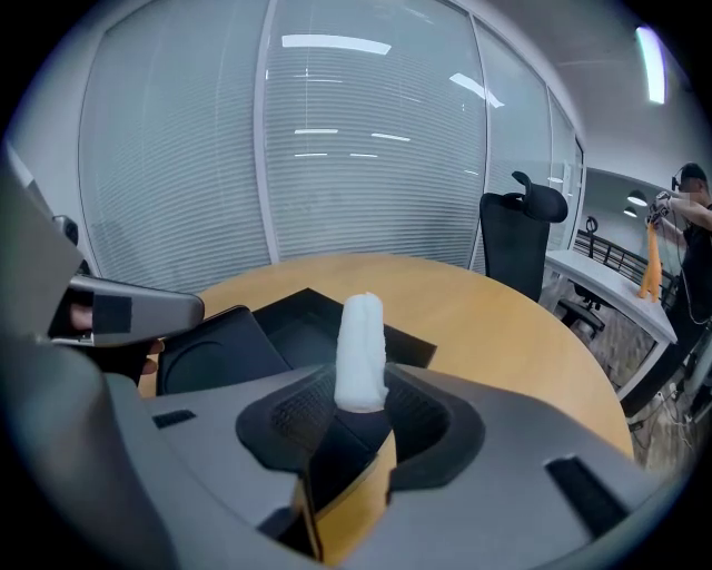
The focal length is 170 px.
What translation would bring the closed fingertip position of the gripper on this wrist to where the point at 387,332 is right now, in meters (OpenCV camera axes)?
(0.045, 0.012, 0.108)

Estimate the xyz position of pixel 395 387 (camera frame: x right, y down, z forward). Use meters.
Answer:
(0.021, 0.061, 0.087)

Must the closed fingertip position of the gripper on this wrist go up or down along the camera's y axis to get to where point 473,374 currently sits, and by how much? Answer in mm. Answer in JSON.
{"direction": "down", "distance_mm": 75}

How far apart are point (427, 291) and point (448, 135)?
775 millimetres

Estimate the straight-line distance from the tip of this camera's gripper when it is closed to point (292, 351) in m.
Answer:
0.17

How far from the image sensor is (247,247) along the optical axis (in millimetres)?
584

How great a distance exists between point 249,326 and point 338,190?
577mm

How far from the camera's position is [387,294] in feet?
1.28

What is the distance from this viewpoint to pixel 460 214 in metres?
0.79

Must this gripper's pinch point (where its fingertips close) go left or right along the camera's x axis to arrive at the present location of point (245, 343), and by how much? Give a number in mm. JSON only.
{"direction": "left", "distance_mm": 121}

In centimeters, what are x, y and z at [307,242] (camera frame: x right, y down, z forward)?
(-20.4, -16.1, 64.8)

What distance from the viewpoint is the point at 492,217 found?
0.47 meters

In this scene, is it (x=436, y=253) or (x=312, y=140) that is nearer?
(x=312, y=140)

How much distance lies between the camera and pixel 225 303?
356 millimetres

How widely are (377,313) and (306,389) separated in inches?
3.08

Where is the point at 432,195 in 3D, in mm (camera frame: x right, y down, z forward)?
(341, -406, 701)

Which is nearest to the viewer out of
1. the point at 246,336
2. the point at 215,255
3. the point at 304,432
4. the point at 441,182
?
the point at 304,432

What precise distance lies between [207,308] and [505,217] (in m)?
0.97

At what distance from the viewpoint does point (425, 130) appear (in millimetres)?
556

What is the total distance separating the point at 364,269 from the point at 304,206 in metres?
0.34

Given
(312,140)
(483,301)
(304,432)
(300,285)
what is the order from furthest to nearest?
(312,140) → (300,285) → (483,301) → (304,432)

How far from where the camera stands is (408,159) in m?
0.60

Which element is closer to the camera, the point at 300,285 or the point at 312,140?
the point at 300,285

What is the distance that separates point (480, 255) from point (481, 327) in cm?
91.0

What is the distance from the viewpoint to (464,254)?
918 mm

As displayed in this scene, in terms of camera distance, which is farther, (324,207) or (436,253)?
(436,253)

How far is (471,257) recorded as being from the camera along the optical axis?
37.23 inches
